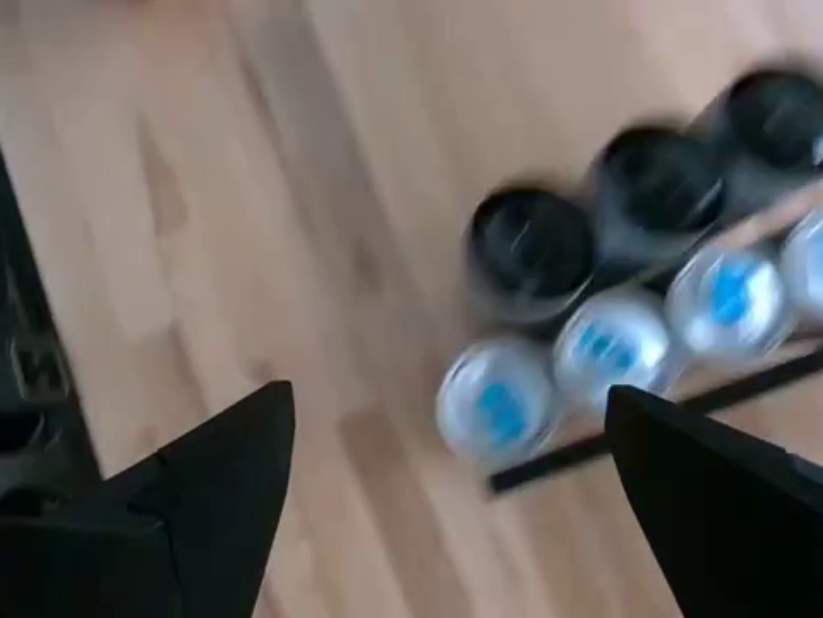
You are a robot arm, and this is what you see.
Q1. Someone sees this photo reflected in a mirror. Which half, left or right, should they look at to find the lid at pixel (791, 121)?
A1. Left.

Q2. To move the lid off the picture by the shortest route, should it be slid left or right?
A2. Right.

